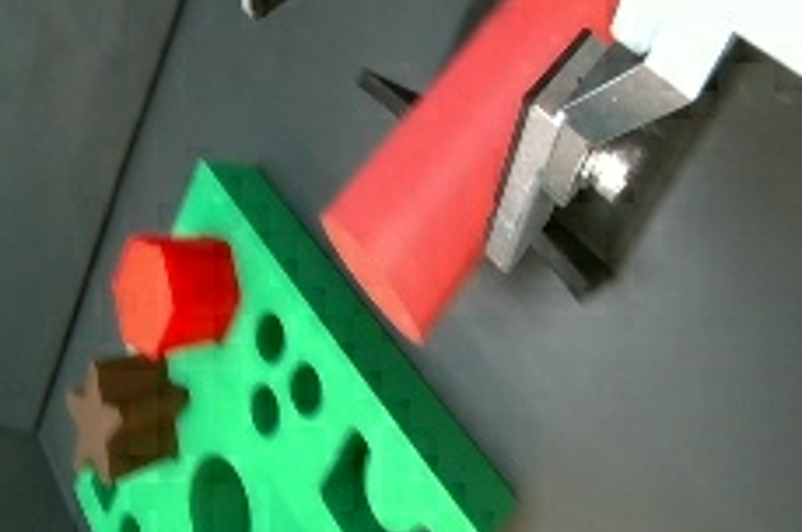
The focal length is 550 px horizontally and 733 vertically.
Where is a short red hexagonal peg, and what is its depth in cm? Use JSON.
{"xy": [173, 295], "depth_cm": 28.4}
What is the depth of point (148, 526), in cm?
36.6
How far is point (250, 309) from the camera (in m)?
0.320
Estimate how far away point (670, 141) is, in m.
0.243
